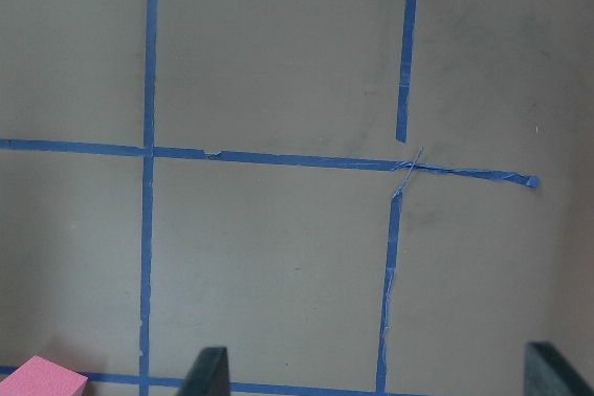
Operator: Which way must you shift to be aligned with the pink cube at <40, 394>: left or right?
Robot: left
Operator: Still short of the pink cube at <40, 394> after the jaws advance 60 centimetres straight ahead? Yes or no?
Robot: no
